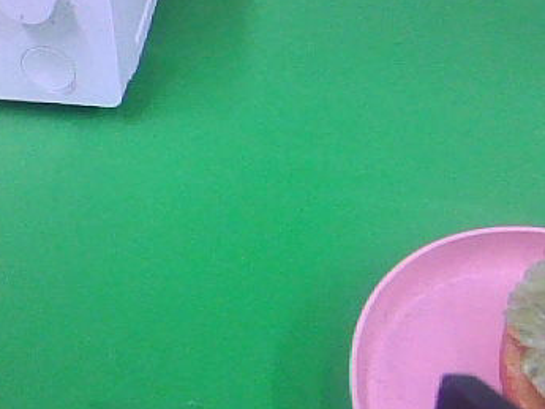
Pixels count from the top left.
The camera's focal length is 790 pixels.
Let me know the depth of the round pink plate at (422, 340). 42.6 cm
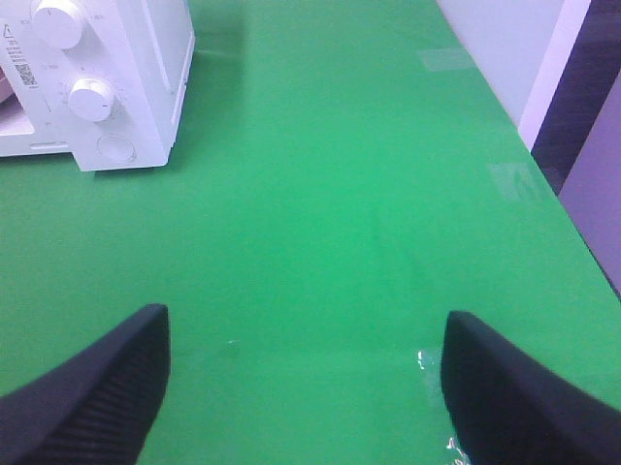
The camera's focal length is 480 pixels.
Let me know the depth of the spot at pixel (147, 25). 46.7 cm
